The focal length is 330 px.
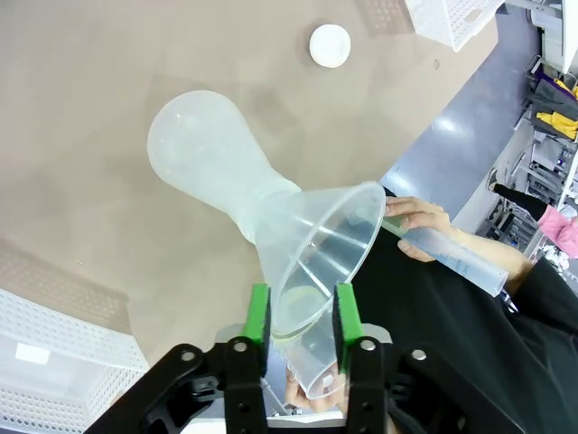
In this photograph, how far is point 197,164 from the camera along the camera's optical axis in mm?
244

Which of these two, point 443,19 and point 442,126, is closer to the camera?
point 443,19

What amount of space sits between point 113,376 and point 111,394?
29 mm

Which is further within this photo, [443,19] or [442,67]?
[442,67]

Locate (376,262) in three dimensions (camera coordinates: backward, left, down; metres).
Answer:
(-0.595, -0.159, 0.080)

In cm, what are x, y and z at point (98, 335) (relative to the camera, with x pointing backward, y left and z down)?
(-34.9, 24.5, 14.8)

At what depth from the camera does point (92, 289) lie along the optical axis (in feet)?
1.11

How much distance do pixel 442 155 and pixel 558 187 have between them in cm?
468.7

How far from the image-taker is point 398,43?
0.41 m

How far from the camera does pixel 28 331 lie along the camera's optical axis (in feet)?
0.83

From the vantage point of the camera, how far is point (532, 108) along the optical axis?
333.0 centimetres

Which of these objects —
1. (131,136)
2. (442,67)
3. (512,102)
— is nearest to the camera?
(131,136)

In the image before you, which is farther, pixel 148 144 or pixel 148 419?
pixel 148 144

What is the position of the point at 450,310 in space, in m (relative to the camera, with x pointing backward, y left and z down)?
(-0.495, -0.269, 0.154)

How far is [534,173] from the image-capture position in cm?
537.2

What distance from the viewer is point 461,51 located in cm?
49.5

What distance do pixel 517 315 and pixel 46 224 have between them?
29.65 inches

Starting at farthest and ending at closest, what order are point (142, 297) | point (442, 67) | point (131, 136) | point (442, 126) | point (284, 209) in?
point (442, 126), point (442, 67), point (142, 297), point (131, 136), point (284, 209)

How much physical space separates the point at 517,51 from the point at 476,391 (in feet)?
13.53

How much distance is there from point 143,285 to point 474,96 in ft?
10.45

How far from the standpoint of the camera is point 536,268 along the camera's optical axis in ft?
1.74

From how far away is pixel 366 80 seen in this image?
0.41 meters

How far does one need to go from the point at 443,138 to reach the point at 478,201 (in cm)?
185.9
